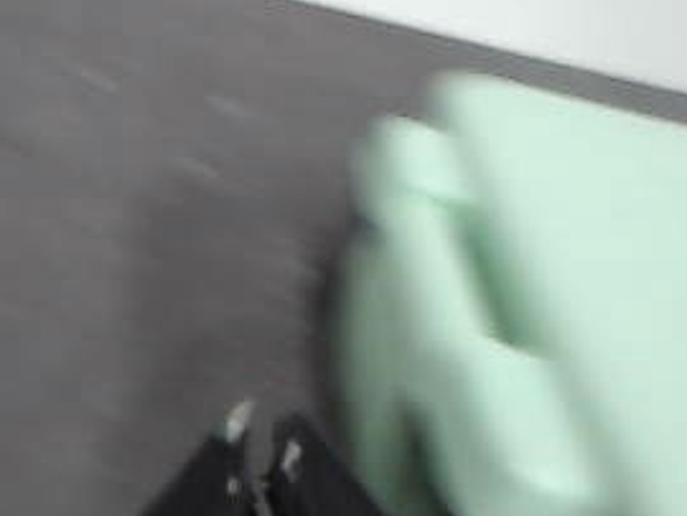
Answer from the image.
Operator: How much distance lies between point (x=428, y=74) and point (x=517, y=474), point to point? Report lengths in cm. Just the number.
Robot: 45.2
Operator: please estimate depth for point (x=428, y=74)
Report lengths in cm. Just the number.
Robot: 67.1
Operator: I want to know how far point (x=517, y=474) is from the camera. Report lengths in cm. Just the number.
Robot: 24.6
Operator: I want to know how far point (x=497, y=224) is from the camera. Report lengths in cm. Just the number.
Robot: 33.2
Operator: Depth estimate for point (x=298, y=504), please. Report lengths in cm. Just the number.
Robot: 10.0
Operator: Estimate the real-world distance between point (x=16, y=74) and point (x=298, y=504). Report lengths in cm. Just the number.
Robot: 44.0
